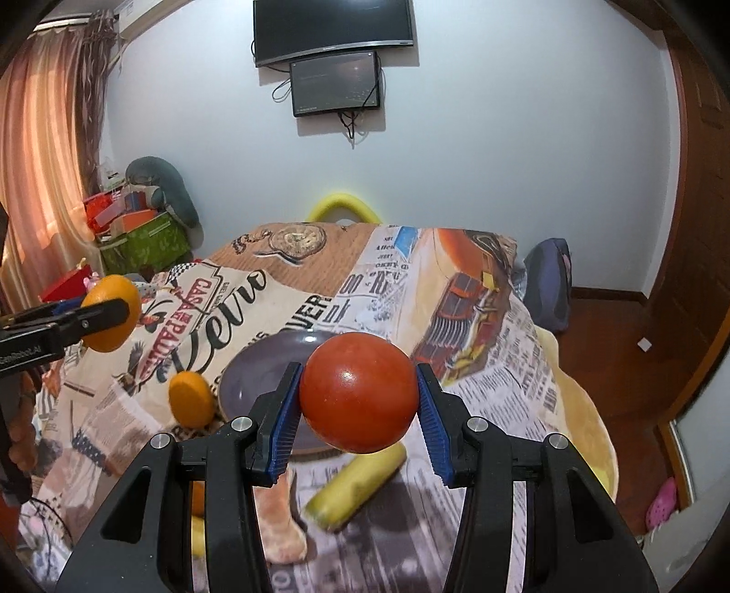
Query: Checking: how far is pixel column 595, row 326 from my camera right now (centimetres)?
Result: Roughly 114.8 centimetres from the viewpoint.
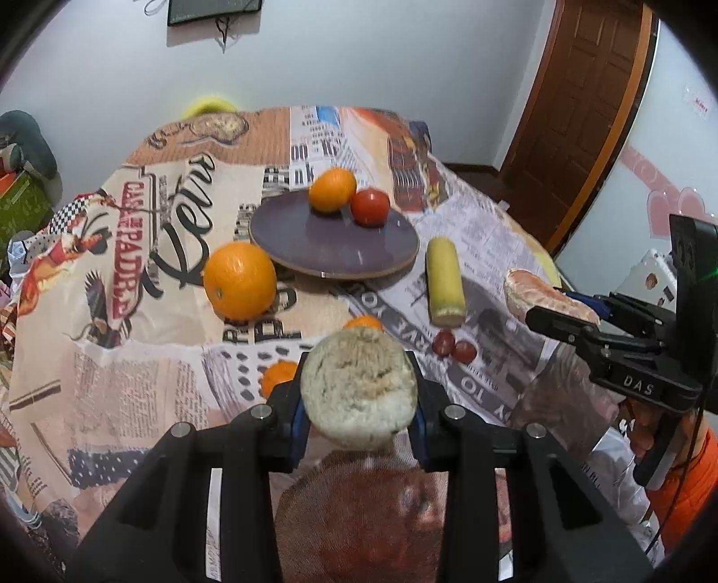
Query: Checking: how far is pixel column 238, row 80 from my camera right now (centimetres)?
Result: Roughly 88.2 centimetres from the viewpoint.
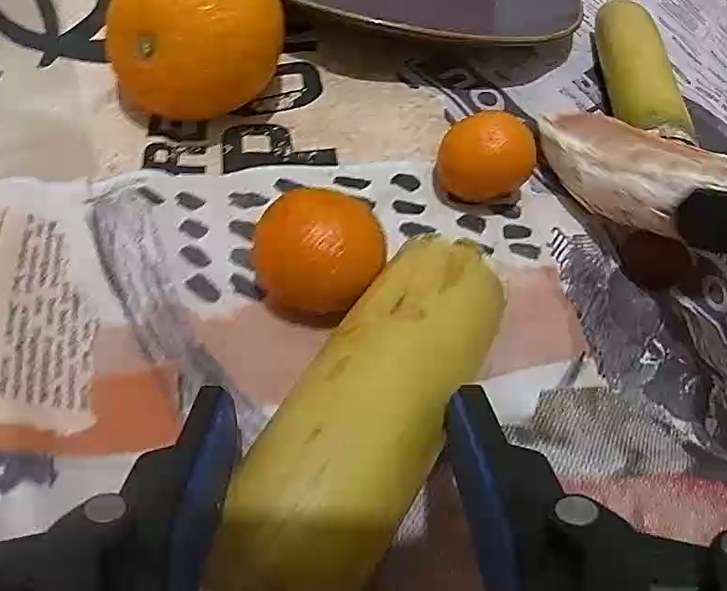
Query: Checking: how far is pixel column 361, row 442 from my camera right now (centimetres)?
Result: Roughly 11.3 centimetres from the viewpoint.
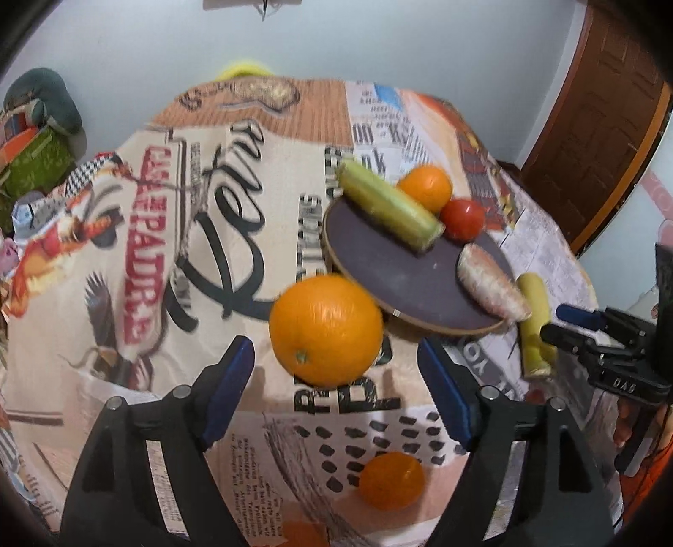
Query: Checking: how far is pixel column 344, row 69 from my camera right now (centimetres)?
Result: Roughly 94.6 centimetres from the viewpoint.
